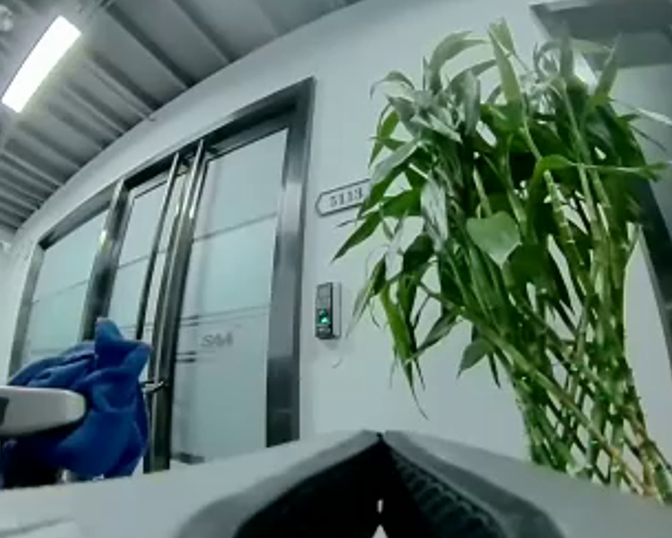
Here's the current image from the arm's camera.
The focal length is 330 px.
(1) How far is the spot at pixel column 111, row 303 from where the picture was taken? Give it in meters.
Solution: 1.993
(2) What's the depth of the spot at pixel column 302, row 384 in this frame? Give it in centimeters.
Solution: 108.1
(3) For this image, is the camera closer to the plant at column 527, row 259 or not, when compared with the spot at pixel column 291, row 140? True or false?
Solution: True
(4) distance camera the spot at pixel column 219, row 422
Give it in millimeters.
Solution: 1290
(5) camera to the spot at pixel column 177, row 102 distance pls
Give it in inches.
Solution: 97.2
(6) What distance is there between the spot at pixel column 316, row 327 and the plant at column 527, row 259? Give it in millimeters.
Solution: 782
